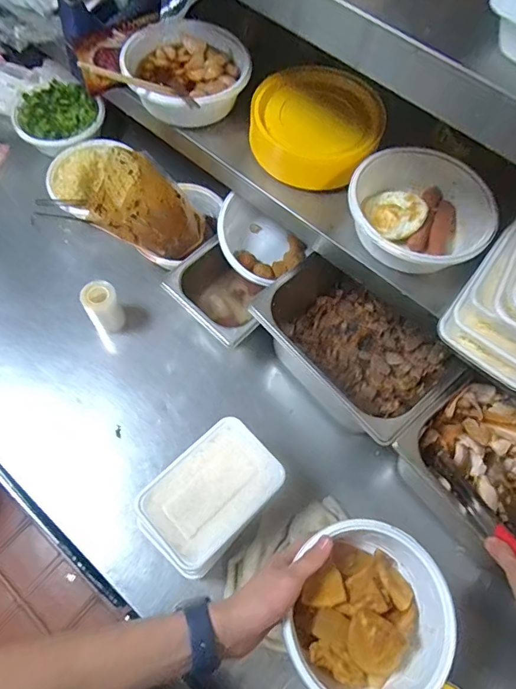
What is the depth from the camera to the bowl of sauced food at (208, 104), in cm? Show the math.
Opposite edges: (119, 67), (252, 67)
Actual size across the line of sight ≈ 18.6 cm
Size in pixels = 252 - 119 = 133 px
Focal length ≈ 460 px
Distance from the camera = focal length × actual size / size in pixels = 460 × 18.6 / 133 = 64.3 cm
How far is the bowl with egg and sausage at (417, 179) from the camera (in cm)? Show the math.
Opposite edges: (349, 210), (498, 210)
Actual size across the line of sight ≈ 18.0 cm
Size in pixels = 498 - 349 = 149 px
Distance from the camera = focal length × actual size / size in pixels = 460 × 18.0 / 149 = 55.6 cm
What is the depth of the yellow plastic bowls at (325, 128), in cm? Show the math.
Opposite edges: (249, 128), (385, 128)
Actual size across the line of sight ≈ 18.1 cm
Size in pixels = 385 - 249 = 136 px
Distance from the camera = focal length × actual size / size in pixels = 460 × 18.1 / 136 = 61.2 cm
